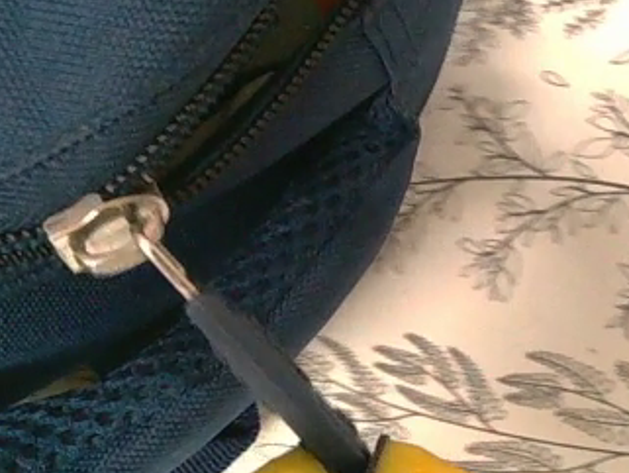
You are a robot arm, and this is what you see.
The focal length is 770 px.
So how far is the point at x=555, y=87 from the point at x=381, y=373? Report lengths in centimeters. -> 7.3 cm
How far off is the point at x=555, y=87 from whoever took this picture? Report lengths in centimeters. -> 16.6 cm
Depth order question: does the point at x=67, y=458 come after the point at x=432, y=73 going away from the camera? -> No
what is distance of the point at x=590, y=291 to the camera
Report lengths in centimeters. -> 16.0 cm
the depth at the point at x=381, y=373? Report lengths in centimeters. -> 16.3 cm
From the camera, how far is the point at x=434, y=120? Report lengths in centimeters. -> 16.8 cm
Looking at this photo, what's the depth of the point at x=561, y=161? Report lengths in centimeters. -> 16.4 cm
